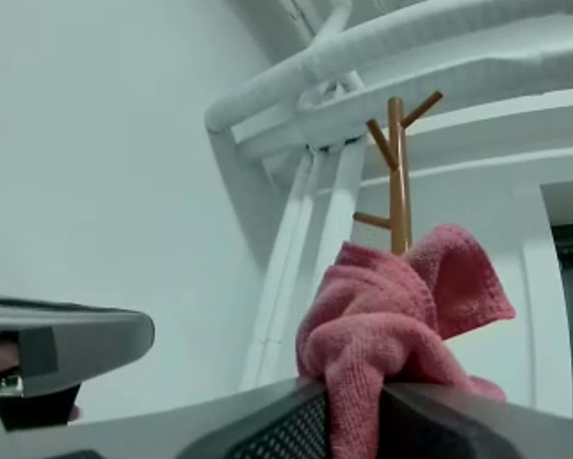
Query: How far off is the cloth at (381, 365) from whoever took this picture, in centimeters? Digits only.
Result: 8.5
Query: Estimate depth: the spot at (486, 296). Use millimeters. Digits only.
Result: 97
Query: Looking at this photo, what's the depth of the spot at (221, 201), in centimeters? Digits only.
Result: 105.0
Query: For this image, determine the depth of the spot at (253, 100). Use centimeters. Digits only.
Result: 87.2
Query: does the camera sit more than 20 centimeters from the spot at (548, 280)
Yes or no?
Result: yes
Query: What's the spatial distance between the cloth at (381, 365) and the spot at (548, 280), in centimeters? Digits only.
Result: 72.9
